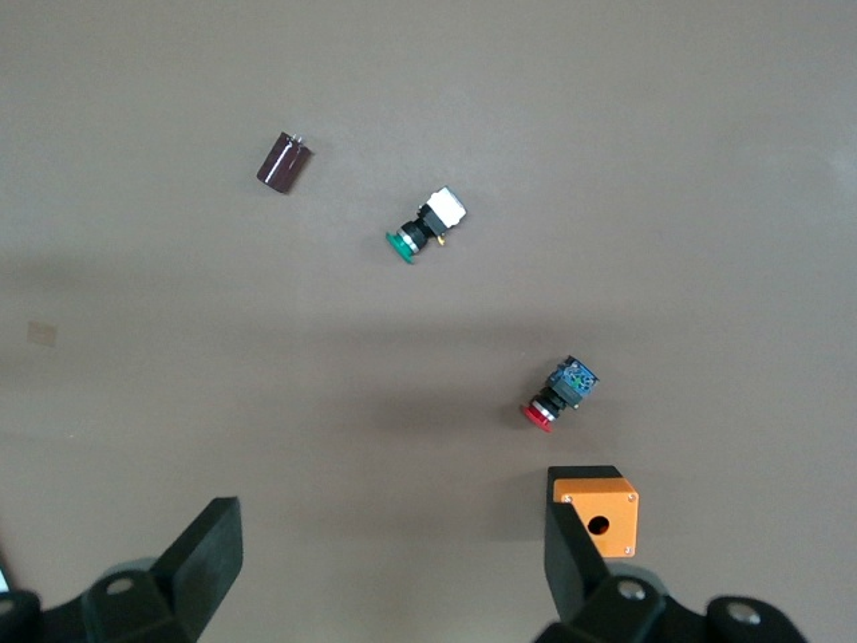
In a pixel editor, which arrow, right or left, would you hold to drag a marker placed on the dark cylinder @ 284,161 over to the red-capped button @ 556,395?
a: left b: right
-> b
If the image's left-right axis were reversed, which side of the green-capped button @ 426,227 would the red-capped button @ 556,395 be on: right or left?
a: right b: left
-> b
